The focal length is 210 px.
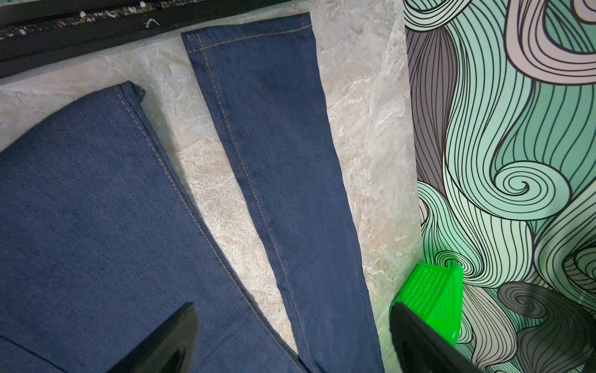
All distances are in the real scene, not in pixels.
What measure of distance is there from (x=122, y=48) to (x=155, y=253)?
0.565 ft

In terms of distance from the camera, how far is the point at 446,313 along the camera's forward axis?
610mm

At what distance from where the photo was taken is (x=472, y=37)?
0.380m

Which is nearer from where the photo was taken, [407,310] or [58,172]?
[407,310]

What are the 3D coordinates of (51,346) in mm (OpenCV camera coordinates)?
(-207, 124, 167)

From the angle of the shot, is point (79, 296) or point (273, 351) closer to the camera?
point (79, 296)

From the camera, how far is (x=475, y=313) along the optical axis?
67.8cm

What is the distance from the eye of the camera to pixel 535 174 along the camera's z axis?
0.414 m

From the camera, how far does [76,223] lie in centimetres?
16.7

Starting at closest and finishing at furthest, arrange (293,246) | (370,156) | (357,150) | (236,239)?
(236,239) → (293,246) → (357,150) → (370,156)

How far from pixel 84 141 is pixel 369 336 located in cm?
64.3

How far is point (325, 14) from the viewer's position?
0.965ft

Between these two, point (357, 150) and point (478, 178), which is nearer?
point (357, 150)

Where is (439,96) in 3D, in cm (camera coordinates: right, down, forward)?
(30.1, -17.9, 45.9)

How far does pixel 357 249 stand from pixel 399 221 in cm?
16.9

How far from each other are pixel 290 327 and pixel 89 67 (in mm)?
388

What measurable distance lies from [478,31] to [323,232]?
0.416 metres

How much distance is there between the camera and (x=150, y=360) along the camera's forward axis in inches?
2.39

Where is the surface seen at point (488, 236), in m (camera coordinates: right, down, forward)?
(0.474, 0.116, 0.531)

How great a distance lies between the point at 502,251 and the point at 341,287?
1.427ft

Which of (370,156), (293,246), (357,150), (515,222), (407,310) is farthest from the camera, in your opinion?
(515,222)

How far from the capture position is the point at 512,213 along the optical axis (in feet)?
1.550

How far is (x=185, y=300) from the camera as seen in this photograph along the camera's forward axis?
0.229 m
